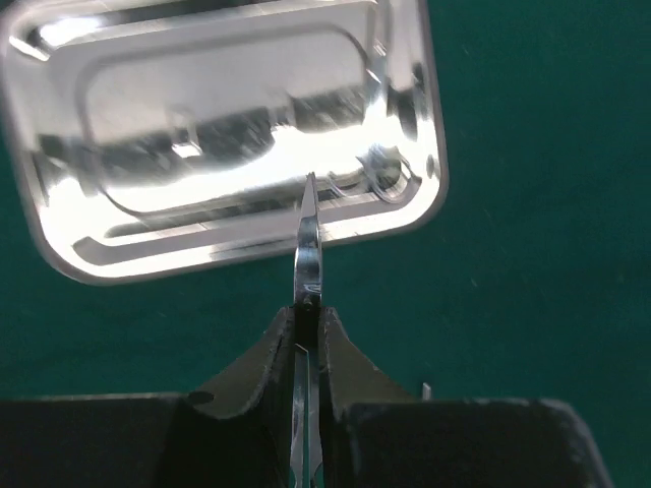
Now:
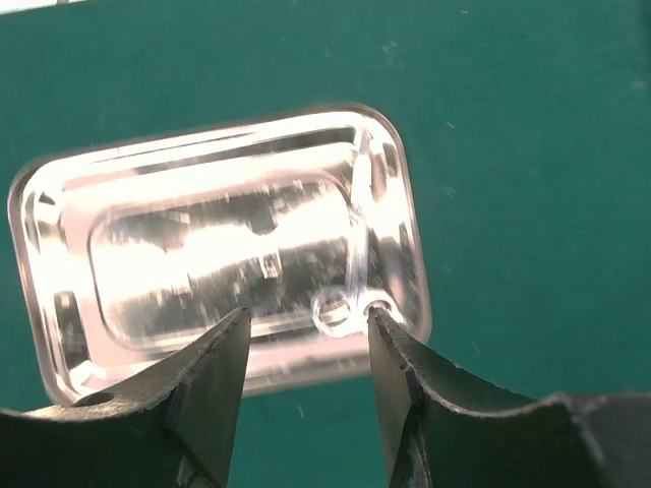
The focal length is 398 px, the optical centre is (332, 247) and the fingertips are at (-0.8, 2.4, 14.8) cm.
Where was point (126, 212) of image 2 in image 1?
[121, 63]
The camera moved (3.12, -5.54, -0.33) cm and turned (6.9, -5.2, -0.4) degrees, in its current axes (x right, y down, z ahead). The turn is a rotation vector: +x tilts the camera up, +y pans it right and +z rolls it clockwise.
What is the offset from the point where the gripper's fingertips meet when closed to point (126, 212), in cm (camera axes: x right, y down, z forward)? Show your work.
Match in image 1: (121, 63)
Lens distortion: small
Without the rotation = (121, 63) rotated by (-6.9, 5.2, 0.4) degrees = (174, 123)
Disparity in y = 123 - 212 = -89 px
Pixels from centre = 123 - 247 = -124 px
Depth = (focal length * move down - pixels from centre * move ahead) / disparity = (398 * (-5.54) - (-124) * (-0.33)) / (-89) = (-2204.92 - 40.92) / (-89) = -2245.84 / (-89) = 25.2 cm
Right of the camera = (x - centre x) * depth / focal length = (126 - 332) * 25.2 / 398 = -13.0 cm
Down from the camera = (y - centre y) * depth / focal length = (212 - 247) * 25.2 / 398 = -2.2 cm
Offset = (right, down, depth) - fingertips = (-13.0, -2.2, 25.2) - (-0.8, 2.4, 14.8) = (-12.2, -4.6, 10.4) cm
Between the fingers? no
